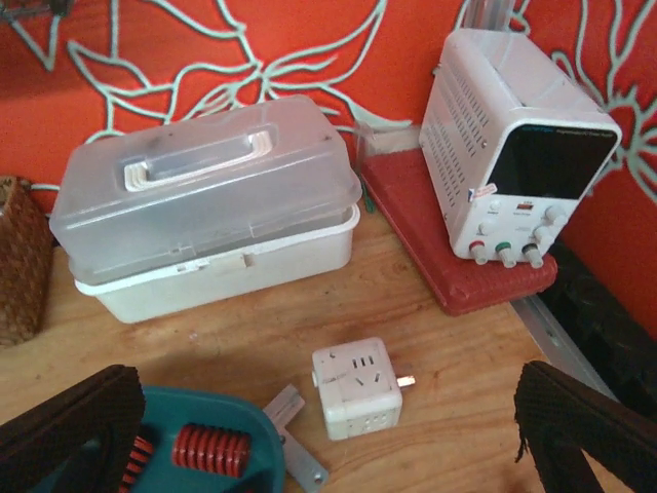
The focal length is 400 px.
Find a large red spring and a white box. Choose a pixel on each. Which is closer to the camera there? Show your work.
Large red spring: pixel (208, 449), depth: about 29.0 cm
White box: pixel (315, 247), depth: about 39.3 cm
Depths: 29.0 < 39.3
Closer to the camera: large red spring
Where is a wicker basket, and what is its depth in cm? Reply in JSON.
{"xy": [26, 238], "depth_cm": 41.8}
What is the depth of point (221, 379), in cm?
35.8
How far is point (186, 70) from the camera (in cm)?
42.7
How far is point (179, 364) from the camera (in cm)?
37.0
